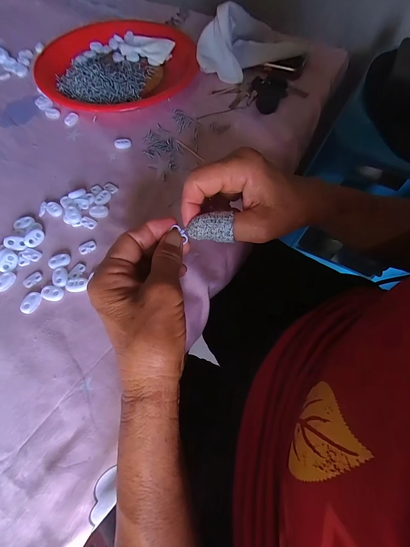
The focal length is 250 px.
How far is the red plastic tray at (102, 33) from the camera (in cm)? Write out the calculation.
Endpoints: (33, 72), (198, 64)
True size: about 27.2 cm
Apparent size = sqrt((198 - 33)^2 + (72 - 64)^2) = 165 px
Depth = focal length * true size / apparent size = 250 * 27.2 / 165 = 41.2 cm
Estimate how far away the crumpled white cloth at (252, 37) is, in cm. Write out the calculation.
Endpoints: (217, 7), (306, 53)
True size: about 16.2 cm
Apparent size = sqrt((306 - 217)^2 + (53 - 7)^2) = 100 px
Depth = focal length * true size / apparent size = 250 * 16.2 / 100 = 40.5 cm
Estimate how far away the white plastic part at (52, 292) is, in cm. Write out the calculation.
Endpoints: (40, 293), (64, 293)
True size: about 2.4 cm
Apparent size = 64 - 40 = 24 px
Depth = focal length * true size / apparent size = 250 * 2.4 / 24 = 25.0 cm
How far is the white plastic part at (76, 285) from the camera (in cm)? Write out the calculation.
Endpoints: (65, 286), (87, 284)
True size: about 2.3 cm
Apparent size = sqrt((87 - 65)^2 + (286 - 284)^2) = 22 px
Depth = focal length * true size / apparent size = 250 * 2.3 / 22 = 26.1 cm
